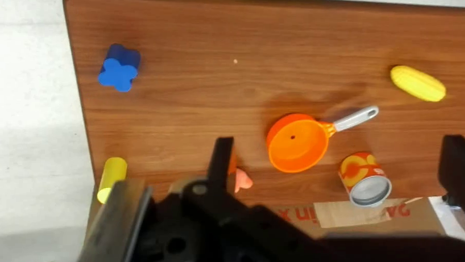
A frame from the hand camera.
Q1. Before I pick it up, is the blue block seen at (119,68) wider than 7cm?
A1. No.

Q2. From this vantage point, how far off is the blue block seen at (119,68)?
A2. 41.2cm.

